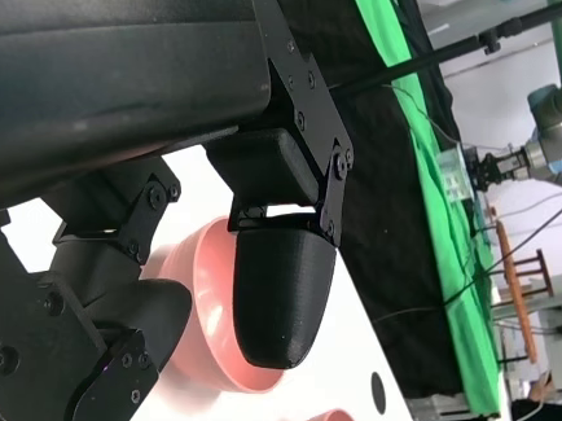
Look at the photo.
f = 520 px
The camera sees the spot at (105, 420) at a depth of 9.6 centimetres.
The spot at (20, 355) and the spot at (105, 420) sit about 2.5 centimetres from each other.
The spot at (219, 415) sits 36.2 centimetres from the camera.
